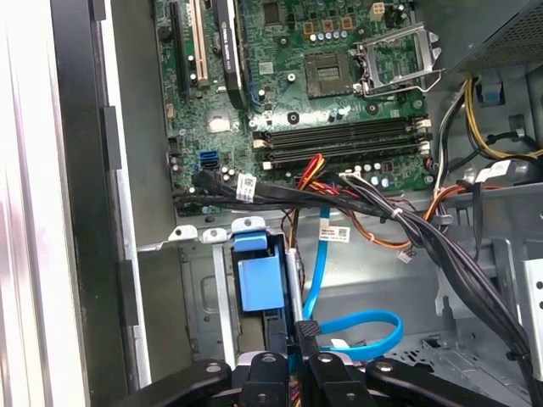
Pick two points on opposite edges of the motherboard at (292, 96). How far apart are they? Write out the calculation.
Real span ≈ 24.4 cm
Endpoints: (164, 96), (422, 96)
Apparent span = 422 - 164 = 258 px
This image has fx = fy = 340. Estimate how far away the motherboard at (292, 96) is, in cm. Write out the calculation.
Distance from the camera = focal length * real span / apparent span = 340 * 24.4 / 258 = 32.2 cm
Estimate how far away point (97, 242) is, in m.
0.157
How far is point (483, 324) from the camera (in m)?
0.275
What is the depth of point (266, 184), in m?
0.240
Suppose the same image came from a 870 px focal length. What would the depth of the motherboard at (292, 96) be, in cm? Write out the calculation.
Distance from the camera = focal length * real span / apparent span = 870 * 24.4 / 258 = 82.3 cm
